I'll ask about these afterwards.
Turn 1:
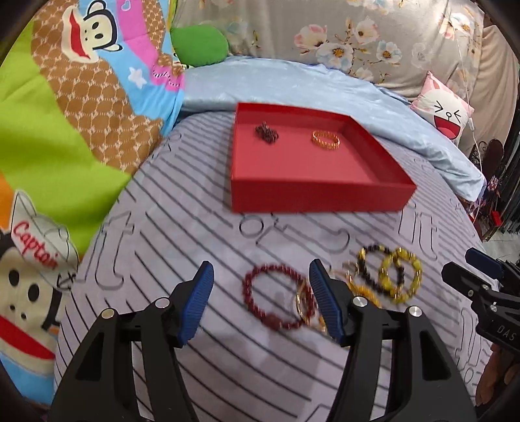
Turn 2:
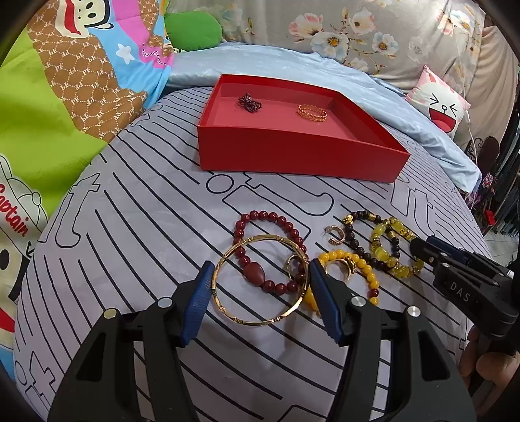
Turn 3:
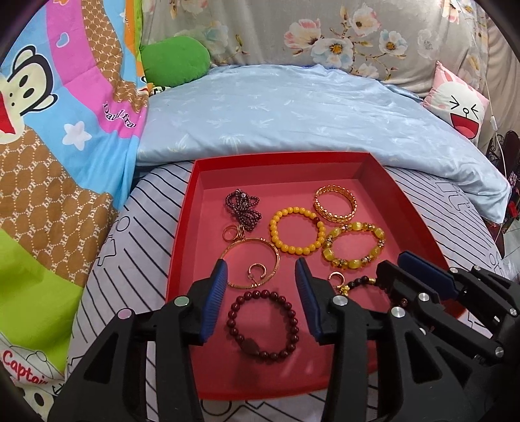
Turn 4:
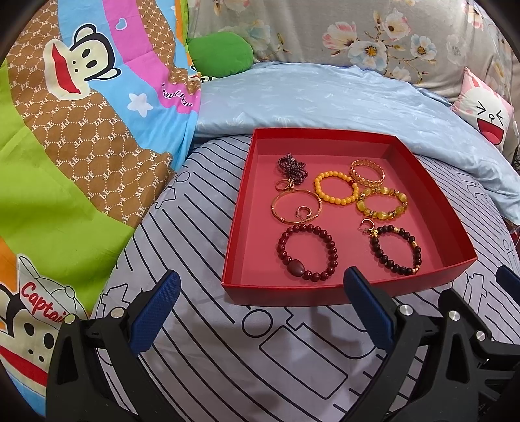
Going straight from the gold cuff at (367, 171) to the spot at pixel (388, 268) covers 16 centimetres.
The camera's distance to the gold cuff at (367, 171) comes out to 27 centimetres.
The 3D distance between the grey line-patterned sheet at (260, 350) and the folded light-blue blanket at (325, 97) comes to 53 centimetres.
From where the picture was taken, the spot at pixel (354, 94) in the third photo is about 55 centimetres away.
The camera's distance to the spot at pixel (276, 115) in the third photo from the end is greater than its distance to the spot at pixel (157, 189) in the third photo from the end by 13 centimetres.
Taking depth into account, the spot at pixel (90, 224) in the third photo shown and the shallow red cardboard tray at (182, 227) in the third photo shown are 17 centimetres apart.
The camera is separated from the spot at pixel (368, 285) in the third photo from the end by 13 centimetres.
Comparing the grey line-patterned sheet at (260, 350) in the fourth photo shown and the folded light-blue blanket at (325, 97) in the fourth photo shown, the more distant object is the folded light-blue blanket.
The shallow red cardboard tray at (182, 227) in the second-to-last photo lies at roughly 17 centimetres from the camera.
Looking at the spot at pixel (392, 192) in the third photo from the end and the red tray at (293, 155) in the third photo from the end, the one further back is the spot at pixel (392, 192) in the third photo from the end.
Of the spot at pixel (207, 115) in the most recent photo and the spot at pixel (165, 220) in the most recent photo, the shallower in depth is the spot at pixel (165, 220) in the most recent photo.
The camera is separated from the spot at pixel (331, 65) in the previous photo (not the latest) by 77 centimetres.
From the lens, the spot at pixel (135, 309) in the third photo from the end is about 10 centimetres away.
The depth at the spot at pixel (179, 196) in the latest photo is 26 centimetres.
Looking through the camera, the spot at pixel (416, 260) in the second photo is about 15 centimetres away.
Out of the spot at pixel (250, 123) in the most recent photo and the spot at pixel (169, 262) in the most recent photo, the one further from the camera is the spot at pixel (250, 123) in the most recent photo.
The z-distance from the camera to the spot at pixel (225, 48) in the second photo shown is 71 centimetres.
